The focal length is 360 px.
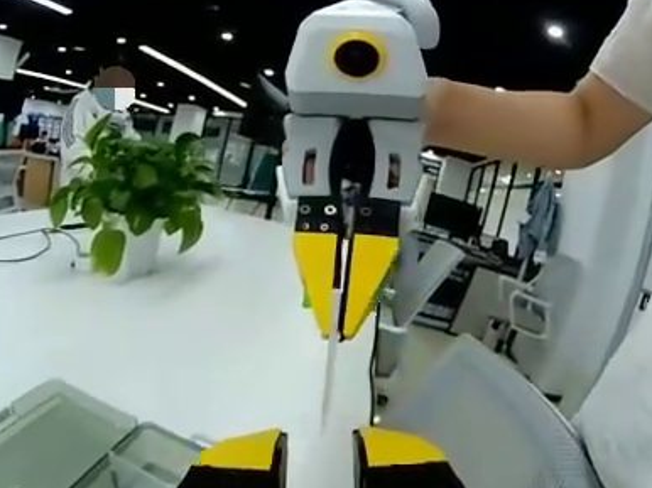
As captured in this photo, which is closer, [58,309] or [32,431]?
[32,431]

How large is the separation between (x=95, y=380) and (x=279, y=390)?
8.83 inches

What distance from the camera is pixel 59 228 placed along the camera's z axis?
0.800 meters

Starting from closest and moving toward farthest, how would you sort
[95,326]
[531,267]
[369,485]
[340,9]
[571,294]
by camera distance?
[369,485] < [340,9] < [95,326] < [571,294] < [531,267]

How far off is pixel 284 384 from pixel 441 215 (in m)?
3.135

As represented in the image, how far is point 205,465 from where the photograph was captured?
7.6cm

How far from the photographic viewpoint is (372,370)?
0.519 meters

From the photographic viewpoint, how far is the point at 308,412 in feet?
1.237

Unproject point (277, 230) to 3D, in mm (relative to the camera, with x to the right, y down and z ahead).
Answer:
(-221, -64, 1634)

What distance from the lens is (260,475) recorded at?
0.074 metres

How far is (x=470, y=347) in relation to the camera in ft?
1.077

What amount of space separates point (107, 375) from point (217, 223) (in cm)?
114.8

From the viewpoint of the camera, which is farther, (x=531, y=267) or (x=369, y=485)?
(x=531, y=267)

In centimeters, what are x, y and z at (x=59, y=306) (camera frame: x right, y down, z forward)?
(-41.0, 8.8, 43.1)

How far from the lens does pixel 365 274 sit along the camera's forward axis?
15.1 centimetres

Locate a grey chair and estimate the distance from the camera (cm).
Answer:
(512, 446), 20.7 cm

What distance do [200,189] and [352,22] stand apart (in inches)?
22.29

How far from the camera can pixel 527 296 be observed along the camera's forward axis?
6.717 ft
